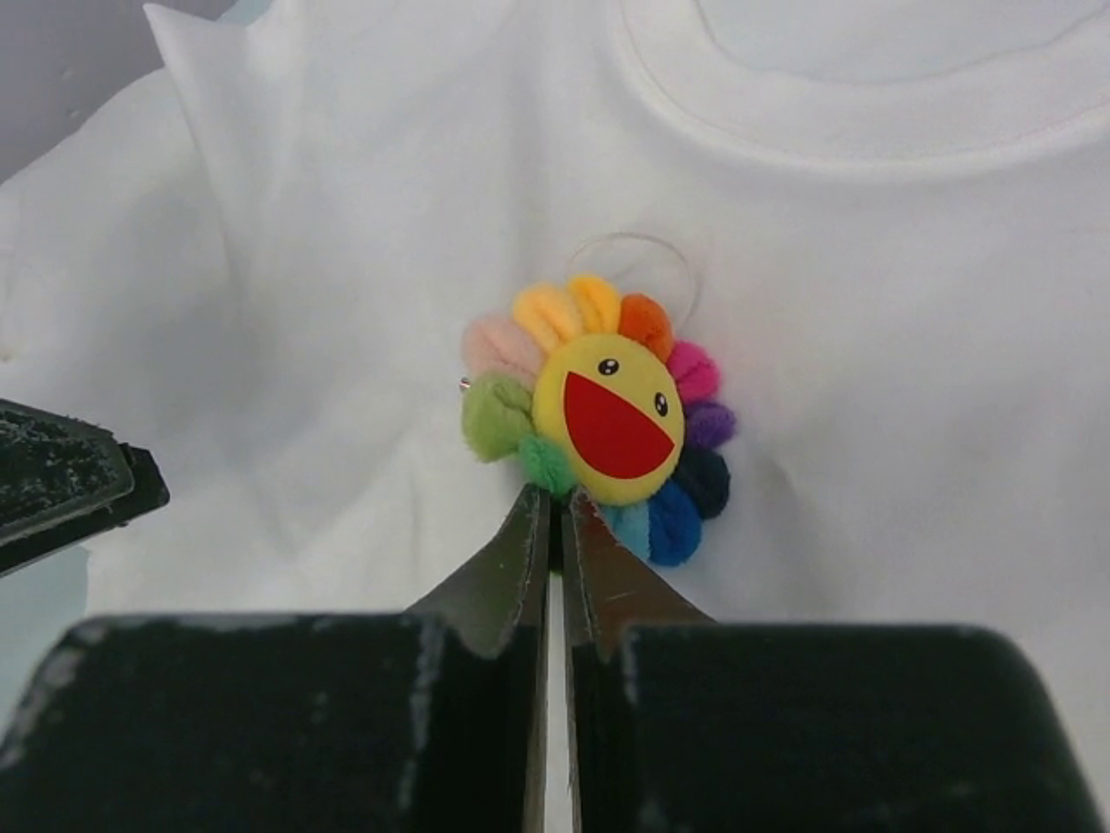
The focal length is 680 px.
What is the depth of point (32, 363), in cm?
24.7
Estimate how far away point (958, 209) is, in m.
0.169
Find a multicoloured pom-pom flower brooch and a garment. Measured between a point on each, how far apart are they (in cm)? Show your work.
Multicoloured pom-pom flower brooch: at (583, 389), depth ≈ 15.2 cm
Garment: at (895, 243), depth ≈ 17.1 cm
Difference in the image plane ≈ 8.8 cm
Depth difference = 17.1 - 15.2 = 1.9 cm
Distance = sqrt(difference in the image plane^2 + depth difference^2) = sqrt(8.8^2 + 1.9^2) = 9.0 cm
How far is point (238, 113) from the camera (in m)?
0.250
